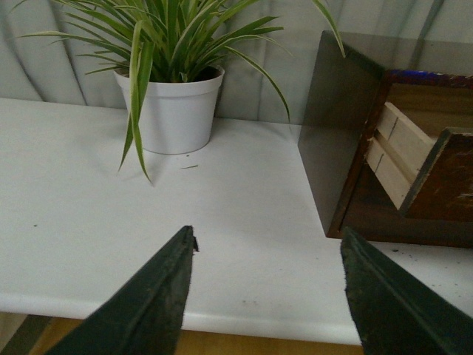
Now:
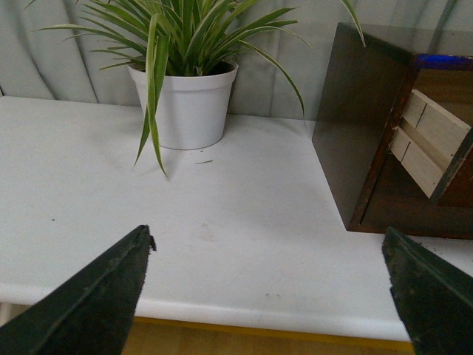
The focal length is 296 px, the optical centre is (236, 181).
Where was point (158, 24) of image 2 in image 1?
[143, 30]
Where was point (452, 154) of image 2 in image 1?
[418, 169]
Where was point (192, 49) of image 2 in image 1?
[177, 54]
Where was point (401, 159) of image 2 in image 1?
[375, 170]
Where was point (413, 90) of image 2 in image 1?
[386, 103]
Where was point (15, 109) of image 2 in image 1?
[1, 110]
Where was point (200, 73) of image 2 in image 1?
[185, 79]
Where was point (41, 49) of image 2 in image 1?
[28, 50]
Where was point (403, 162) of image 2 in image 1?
[376, 173]
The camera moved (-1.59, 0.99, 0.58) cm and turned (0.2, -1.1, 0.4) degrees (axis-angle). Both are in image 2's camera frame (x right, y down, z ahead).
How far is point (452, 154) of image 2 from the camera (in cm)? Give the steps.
Same point in image 1: (418, 169)
Lens distortion: small
With the camera's turn undone = (418, 169) rotated by (-0.2, 1.1, -0.4) degrees = (426, 169)
Parallax in x = 426 - 452 = -26 px
Pixels from centre = 426 - 236 = 190 px
Depth = (focal length * move right - pixels from centre * move ahead) / parallax = (296 * (-1.59) - 190 * 0.58) / (-26) = (-470.64 - 110.2) / (-26) = -580.84 / (-26) = 22.3 cm
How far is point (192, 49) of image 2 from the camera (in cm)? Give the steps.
Same point in image 1: (177, 54)
Lens distortion: small
With the camera's turn undone = (177, 54) rotated by (-0.2, 1.1, -0.4) degrees = (182, 56)
Parallax in x = 182 - 192 = -10 px
Pixels from centre = 182 - 236 = -54 px
Depth = (focal length * move right - pixels from centre * move ahead) / parallax = (296 * (-1.59) - (-54) * 0.58) / (-10) = (-470.64 - (-31.32)) / (-10) = -439.32 / (-10) = 43.9 cm
